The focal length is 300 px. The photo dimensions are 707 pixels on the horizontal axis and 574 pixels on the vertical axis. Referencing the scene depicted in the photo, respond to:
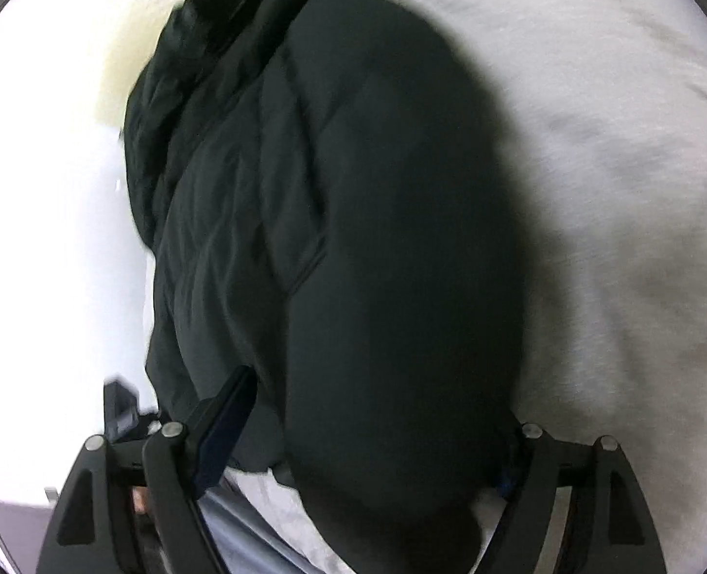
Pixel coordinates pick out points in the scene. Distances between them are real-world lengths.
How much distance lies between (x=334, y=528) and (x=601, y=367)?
0.11 meters

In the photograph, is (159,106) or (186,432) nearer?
(186,432)

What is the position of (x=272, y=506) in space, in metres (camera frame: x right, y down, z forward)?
(-0.077, 0.212, 0.223)

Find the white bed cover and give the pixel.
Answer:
[621,213]

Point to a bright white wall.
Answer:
[38,213]

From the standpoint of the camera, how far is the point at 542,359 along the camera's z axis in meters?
0.09

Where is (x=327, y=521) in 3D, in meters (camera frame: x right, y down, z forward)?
(-0.010, 0.089, 0.088)

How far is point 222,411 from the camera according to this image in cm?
8.7

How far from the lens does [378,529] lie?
0.08 meters

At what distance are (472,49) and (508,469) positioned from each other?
162 mm

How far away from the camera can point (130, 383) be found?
1177 mm

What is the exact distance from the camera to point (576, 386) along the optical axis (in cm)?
7.6

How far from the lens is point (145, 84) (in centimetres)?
19.3

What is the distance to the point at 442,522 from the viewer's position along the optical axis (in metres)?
0.07

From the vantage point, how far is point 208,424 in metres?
0.08

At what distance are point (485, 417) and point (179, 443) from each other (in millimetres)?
90

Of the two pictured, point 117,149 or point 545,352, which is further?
point 117,149

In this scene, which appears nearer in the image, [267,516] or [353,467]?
[353,467]
